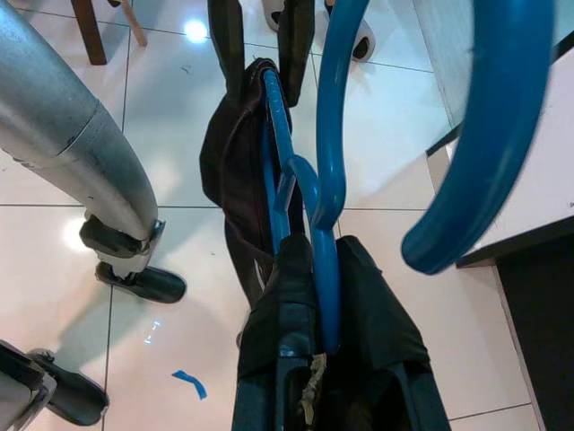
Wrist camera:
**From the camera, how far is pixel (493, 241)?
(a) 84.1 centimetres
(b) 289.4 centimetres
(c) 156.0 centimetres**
(a) 84.1 centimetres

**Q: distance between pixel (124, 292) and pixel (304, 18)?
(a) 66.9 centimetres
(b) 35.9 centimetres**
(a) 66.9 centimetres

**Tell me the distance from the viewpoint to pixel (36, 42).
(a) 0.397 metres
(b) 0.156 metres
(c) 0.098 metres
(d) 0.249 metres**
(d) 0.249 metres

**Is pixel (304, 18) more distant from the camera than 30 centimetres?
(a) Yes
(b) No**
(b) No

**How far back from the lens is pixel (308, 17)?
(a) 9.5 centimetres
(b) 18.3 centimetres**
(b) 18.3 centimetres

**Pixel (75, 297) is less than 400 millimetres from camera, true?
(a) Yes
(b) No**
(b) No

